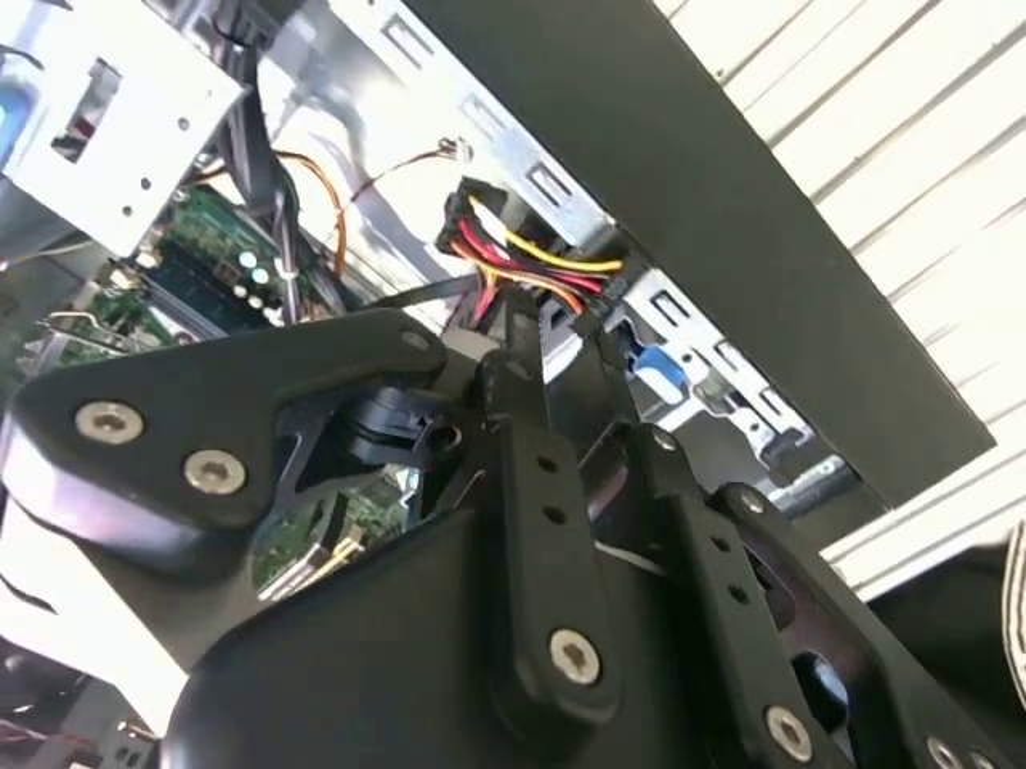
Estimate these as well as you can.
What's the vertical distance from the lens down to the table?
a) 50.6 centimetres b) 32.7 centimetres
b
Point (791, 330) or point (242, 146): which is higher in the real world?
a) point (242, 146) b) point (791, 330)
b
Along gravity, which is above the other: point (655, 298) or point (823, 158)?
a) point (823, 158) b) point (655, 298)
b
